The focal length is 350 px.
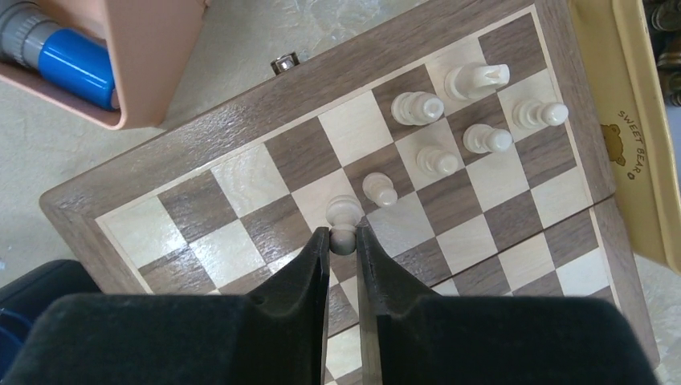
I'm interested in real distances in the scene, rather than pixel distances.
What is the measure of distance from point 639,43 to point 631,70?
0.044 feet

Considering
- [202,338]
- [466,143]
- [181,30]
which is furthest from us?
[466,143]

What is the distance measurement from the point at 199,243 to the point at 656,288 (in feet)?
1.065

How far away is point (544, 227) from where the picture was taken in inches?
8.16

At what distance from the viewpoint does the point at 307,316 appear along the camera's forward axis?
0.214 ft

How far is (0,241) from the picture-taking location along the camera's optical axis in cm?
19.6

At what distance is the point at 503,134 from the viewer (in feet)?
0.534

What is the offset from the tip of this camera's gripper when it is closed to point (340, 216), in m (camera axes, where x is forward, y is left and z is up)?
(0.018, 0.001, 0.007)

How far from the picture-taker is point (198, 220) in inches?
7.18

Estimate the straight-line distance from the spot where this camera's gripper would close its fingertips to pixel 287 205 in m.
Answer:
0.049

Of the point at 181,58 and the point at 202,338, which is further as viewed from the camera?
the point at 181,58

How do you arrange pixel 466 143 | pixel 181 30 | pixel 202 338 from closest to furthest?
1. pixel 202 338
2. pixel 181 30
3. pixel 466 143

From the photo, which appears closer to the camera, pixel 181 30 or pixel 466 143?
pixel 181 30

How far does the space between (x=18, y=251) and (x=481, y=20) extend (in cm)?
28.6

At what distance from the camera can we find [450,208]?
197mm

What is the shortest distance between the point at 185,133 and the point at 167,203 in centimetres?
3.7

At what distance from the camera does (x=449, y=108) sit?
0.184 meters

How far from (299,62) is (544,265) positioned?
0.188 m

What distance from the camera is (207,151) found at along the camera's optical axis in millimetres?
175

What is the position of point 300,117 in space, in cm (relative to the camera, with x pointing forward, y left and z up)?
(17.7, 2.3, 4.1)

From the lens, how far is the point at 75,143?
189 mm

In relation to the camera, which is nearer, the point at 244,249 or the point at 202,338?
the point at 202,338

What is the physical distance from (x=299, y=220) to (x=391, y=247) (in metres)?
0.054

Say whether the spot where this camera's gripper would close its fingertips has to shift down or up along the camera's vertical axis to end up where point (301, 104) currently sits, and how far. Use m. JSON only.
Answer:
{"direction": "up", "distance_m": 0.062}

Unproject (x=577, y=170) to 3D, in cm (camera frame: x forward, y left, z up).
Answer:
(20.1, -13.4, 1.6)

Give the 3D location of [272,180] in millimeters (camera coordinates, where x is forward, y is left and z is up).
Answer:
(182, 39, 9)

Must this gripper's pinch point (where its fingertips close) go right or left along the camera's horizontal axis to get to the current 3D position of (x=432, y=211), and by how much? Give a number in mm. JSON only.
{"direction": "right", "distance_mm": 50}
